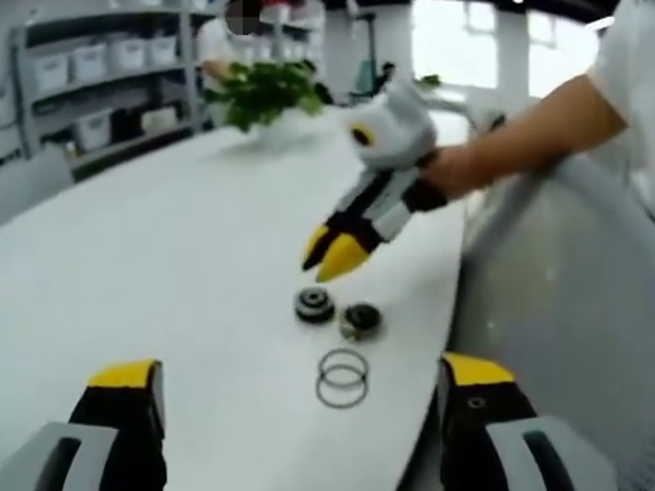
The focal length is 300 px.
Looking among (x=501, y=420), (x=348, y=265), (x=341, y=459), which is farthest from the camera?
(x=348, y=265)

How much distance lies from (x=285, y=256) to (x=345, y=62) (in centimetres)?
517.5

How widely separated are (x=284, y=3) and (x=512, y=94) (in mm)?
3711

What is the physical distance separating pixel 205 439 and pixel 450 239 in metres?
0.41

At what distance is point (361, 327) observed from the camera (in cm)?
27.6

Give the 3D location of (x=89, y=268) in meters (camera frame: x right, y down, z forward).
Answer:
(-0.387, 0.046, 0.375)

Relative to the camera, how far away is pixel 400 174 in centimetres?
26.7

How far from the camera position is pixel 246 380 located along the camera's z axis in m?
0.24

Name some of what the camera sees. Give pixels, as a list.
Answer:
- rings [340,376]

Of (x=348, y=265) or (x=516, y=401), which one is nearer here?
(x=516, y=401)

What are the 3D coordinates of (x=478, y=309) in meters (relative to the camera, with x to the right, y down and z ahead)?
(0.179, 0.076, 0.314)

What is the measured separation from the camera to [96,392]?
6.8 cm

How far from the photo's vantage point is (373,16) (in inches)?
68.76

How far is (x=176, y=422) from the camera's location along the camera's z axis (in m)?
0.20

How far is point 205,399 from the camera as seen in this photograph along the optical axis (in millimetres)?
222

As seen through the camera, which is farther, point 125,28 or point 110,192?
point 125,28

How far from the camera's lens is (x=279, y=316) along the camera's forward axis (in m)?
0.31

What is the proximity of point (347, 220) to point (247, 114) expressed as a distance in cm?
71.8
